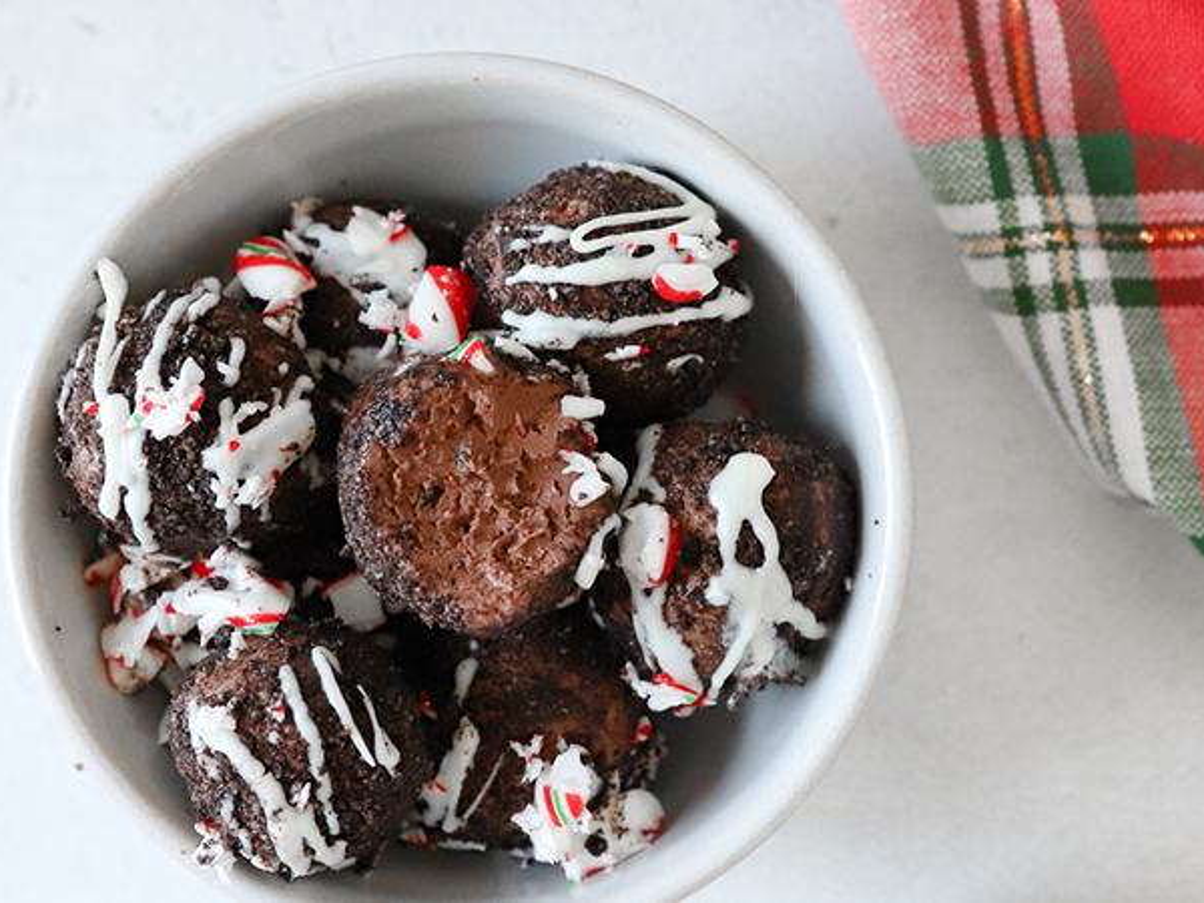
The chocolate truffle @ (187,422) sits 19.3 cm from the camera.
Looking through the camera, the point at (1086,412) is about 23.9 cm away.
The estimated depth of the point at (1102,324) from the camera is 23.9 cm.
